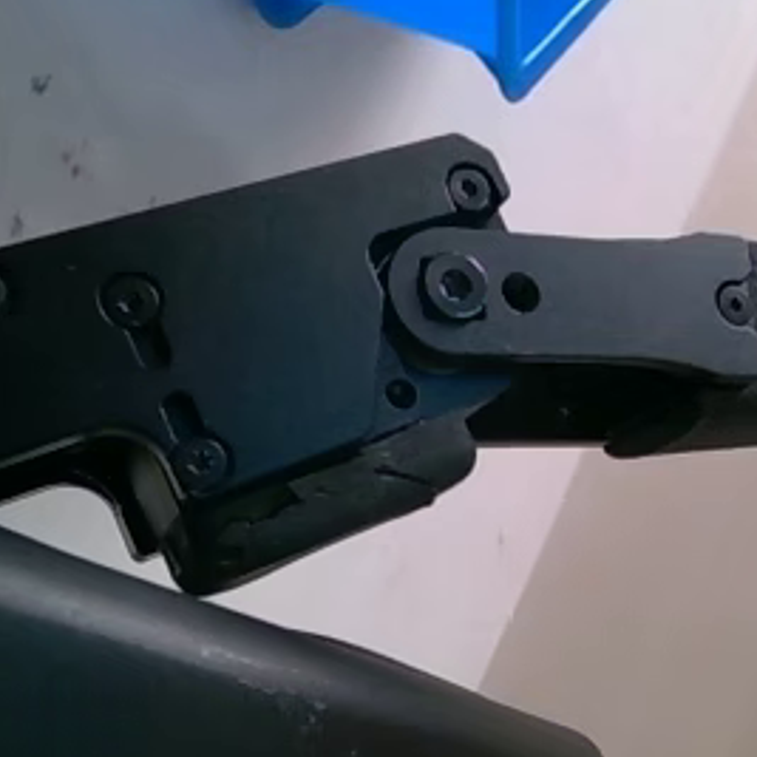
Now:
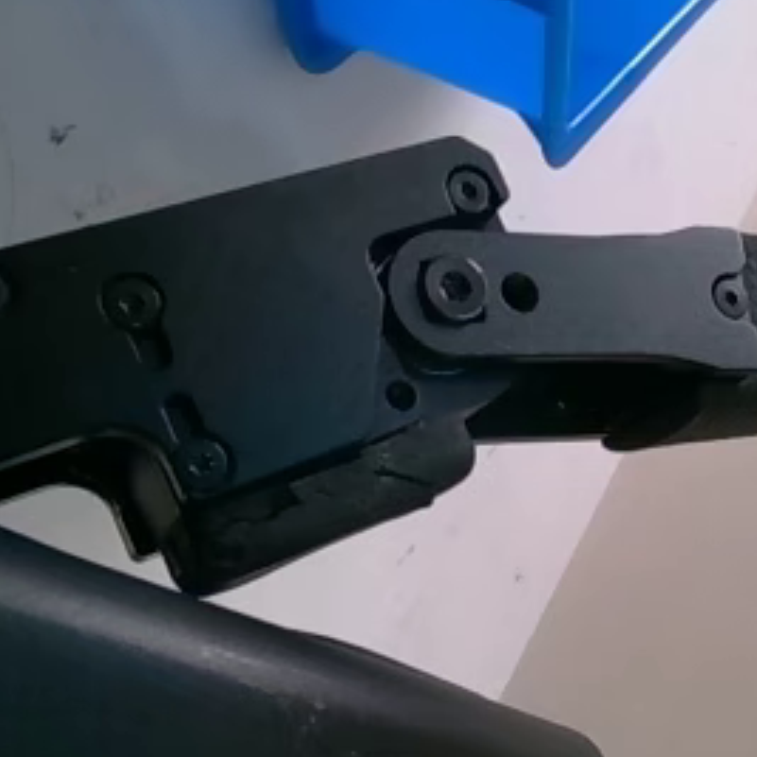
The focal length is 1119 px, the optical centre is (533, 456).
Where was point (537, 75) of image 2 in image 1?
[490, 12]
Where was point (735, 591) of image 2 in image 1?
[714, 554]
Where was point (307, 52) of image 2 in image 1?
[272, 8]
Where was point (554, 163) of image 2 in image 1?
[511, 97]
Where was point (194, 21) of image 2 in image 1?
out of view
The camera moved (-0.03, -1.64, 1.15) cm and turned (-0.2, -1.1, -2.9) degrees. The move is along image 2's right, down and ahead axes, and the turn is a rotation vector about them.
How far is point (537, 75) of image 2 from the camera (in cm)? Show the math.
In image 1: (490, 12)
Lens distortion: small
With the camera's turn undone = (490, 12) rotated by (0.2, 1.1, 2.9) degrees = (534, 7)
Parallax in y = 7 - 75 = -68 px
Pixels from centre = 7 - 456 = -449 px
Depth = (focal length * move down - pixels from centre * move ahead) / parallax = (1119 * (-1.64) - (-449) * 1.15) / (-68) = (-1835.16 - (-516.35)) / (-68) = -1318.81 / (-68) = 19.4 cm
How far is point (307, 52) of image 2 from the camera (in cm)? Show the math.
In image 1: (272, 8)
Lens distortion: small
With the camera's turn undone = (272, 8) rotated by (0.2, 1.1, 2.9) degrees = (317, -7)
Parallax in y = -7 - 52 = -59 px
Pixels from centre = -7 - 456 = -463 px
Depth = (focal length * move down - pixels from centre * move ahead) / parallax = (1119 * (-1.64) - (-463) * 1.15) / (-59) = (-1835.16 - (-532.45)) / (-59) = -1302.71 / (-59) = 22.1 cm
